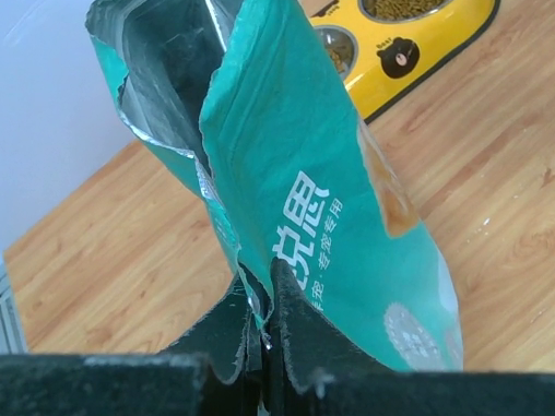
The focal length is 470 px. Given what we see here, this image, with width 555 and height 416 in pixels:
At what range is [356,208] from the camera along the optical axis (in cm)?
19.1

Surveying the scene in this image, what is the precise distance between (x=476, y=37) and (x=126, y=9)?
1.762 ft

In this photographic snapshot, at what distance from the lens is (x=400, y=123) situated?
0.57m

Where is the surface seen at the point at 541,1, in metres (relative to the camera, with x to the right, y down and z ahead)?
(0.324, -0.254, 0.581)

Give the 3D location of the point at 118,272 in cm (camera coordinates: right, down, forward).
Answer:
(-21.4, 8.7, 63.1)

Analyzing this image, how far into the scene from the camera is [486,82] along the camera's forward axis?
55.3 cm

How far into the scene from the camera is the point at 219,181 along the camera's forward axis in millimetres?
127

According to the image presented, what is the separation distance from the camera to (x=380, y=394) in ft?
0.11

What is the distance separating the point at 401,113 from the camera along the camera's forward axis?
57.9cm

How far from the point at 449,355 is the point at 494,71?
425 millimetres

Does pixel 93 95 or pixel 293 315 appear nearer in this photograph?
pixel 293 315

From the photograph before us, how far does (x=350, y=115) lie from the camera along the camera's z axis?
7.35 inches

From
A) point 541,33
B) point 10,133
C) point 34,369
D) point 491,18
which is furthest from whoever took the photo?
point 10,133

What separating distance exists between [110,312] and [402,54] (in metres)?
0.49

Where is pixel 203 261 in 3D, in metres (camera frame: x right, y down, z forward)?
(-0.092, 0.066, 0.585)

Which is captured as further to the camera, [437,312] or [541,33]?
[541,33]

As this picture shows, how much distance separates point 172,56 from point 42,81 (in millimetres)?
551

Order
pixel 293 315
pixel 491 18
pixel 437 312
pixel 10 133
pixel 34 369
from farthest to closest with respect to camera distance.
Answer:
pixel 10 133 > pixel 491 18 > pixel 437 312 > pixel 293 315 > pixel 34 369

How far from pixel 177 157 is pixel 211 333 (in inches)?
2.42

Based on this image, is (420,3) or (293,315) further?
(420,3)

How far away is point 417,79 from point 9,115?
547 mm

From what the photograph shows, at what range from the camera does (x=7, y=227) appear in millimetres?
735

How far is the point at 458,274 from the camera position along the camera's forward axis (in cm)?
45.4
